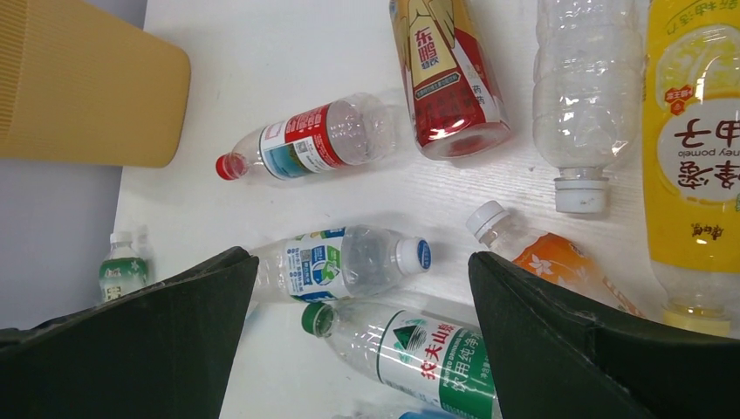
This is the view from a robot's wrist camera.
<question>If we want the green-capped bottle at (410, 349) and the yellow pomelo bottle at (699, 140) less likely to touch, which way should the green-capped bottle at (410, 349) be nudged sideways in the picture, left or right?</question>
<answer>left</answer>
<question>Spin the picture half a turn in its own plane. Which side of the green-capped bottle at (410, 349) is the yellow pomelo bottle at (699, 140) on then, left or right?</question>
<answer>left</answer>
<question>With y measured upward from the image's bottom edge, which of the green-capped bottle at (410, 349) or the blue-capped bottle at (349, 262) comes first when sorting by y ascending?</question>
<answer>the green-capped bottle</answer>
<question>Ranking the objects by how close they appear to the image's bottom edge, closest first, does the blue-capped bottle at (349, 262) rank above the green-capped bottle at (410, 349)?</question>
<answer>no</answer>
